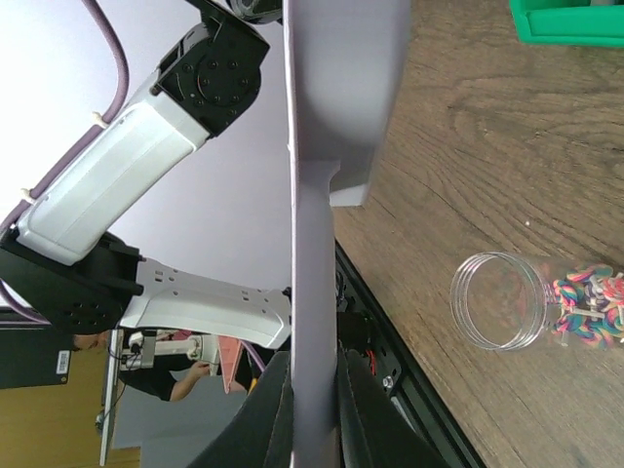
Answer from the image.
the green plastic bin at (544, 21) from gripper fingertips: 14.0 in.
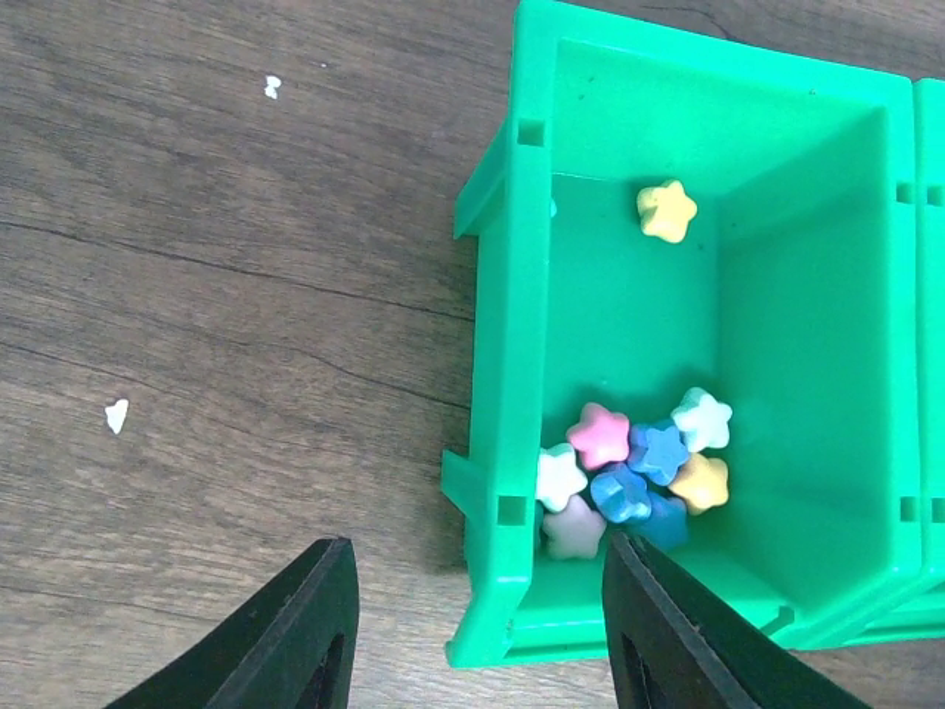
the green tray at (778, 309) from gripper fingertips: 6.2 in.
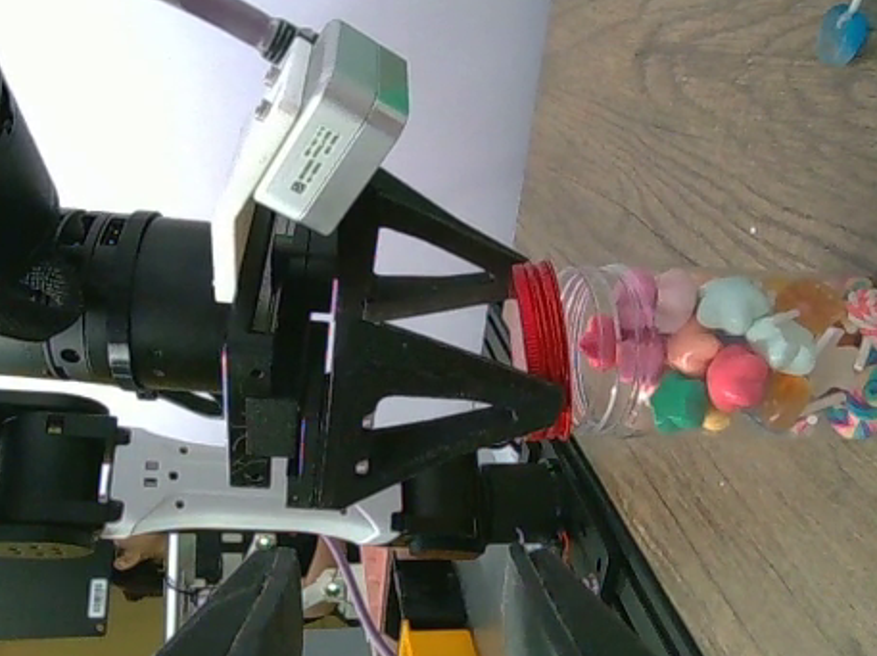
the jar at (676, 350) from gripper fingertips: 7.5 in.
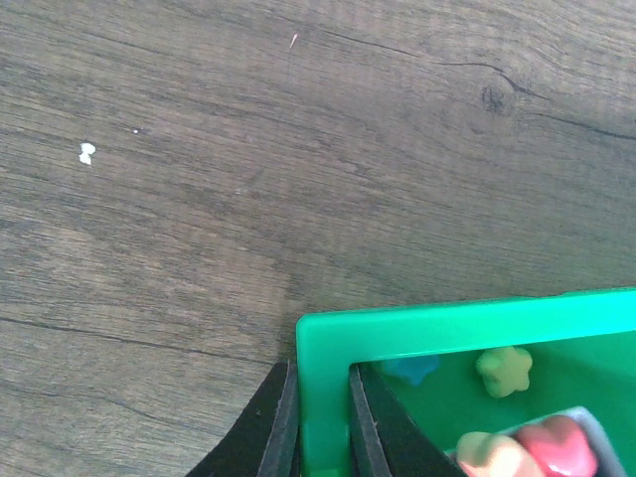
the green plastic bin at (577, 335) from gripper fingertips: 2.4 in.
